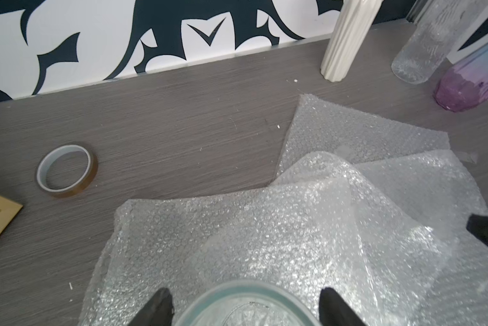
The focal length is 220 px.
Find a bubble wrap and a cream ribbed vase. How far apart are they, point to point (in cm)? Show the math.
Bubble wrap: at (357, 135), depth: about 42.4 cm
Cream ribbed vase: at (346, 45), depth: about 41.1 cm
Gap across the image: about 16.0 cm
Depth gap = 42.4 - 41.1 = 1.3 cm
Distance = sqrt(gap across the image^2 + depth gap^2) = sqrt(16.0^2 + 1.3^2) = 16.1 cm
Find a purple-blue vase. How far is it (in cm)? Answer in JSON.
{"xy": [475, 77], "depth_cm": 40.6}
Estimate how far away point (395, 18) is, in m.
0.610
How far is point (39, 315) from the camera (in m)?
0.283
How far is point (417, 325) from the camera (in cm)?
29.4
